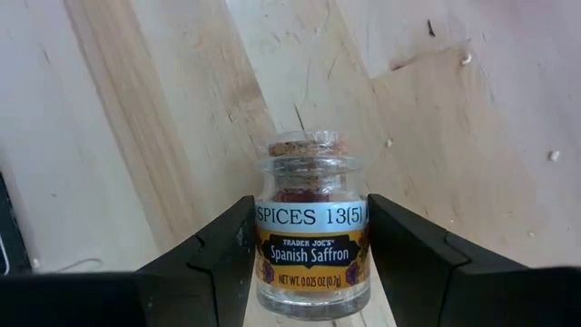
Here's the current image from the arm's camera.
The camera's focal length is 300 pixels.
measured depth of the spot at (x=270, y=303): 3.7 inches.
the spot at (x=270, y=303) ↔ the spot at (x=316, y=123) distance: 2.9 inches.
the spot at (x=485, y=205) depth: 4.8 inches.
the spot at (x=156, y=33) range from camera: 5.6 inches.
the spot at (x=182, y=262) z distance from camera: 2.4 inches.
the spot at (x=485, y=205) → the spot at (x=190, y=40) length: 5.9 inches.
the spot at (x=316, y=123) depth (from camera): 5.2 inches.
